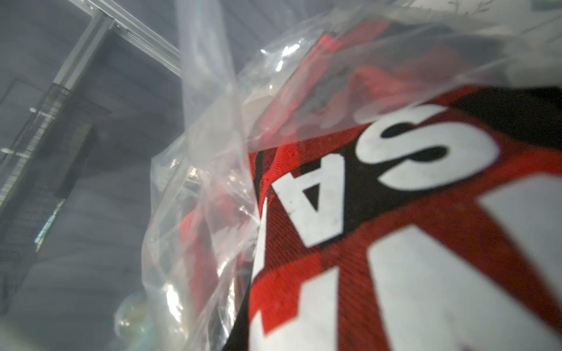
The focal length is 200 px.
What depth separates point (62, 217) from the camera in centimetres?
45.0

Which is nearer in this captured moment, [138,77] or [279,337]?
[279,337]

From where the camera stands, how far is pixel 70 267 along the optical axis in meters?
0.459

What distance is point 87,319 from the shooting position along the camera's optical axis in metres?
0.477

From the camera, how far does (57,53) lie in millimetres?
445

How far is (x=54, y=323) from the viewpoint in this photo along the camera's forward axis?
1.461 ft

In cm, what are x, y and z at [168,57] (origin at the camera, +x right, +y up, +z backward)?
(-29.1, 29.9, -55.1)

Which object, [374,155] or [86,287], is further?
[86,287]

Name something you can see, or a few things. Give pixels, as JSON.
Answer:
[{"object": "shirt", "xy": [395, 212]}]

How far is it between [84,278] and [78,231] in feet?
0.358

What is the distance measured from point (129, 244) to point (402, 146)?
0.651 metres

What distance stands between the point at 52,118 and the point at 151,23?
306 millimetres

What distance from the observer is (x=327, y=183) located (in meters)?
0.078

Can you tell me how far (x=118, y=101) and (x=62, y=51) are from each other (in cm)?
13.4

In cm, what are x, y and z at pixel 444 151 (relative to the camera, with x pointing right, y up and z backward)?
(5.3, 0.6, -6.0)

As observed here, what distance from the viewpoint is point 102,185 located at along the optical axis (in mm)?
490

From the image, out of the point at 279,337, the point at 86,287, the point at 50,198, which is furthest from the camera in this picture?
the point at 86,287

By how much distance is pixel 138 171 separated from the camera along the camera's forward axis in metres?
0.535
